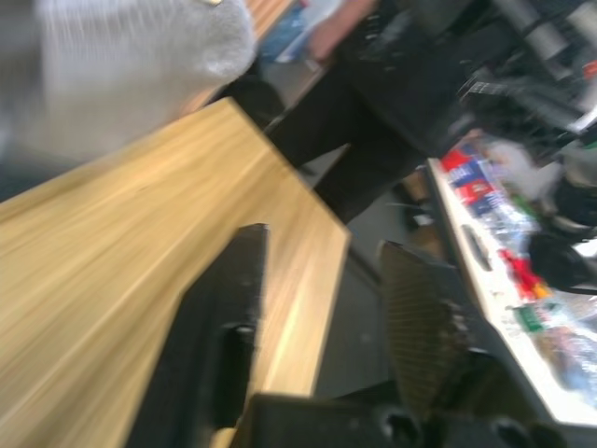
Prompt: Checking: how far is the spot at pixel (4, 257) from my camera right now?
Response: From where the picture was taken, the spot at pixel (4, 257) is about 7.7 in away.

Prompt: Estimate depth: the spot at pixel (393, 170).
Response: The photo places the spot at pixel (393, 170) at a depth of 36.4 in.

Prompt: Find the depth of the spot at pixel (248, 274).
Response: In this image, the depth of the spot at pixel (248, 274) is roughly 2.8 in.

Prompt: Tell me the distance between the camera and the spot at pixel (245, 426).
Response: The spot at pixel (245, 426) lies at roughly 1.8 in from the camera.

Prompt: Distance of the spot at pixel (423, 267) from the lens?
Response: Looking through the camera, the spot at pixel (423, 267) is about 3.1 in away.

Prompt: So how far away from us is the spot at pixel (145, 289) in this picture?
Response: Along the camera's viewing axis, the spot at pixel (145, 289) is 9.4 in out.

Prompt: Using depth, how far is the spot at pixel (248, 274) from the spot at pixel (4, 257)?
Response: As the crow flies, the spot at pixel (248, 274) to the spot at pixel (4, 257) is 7.7 in.

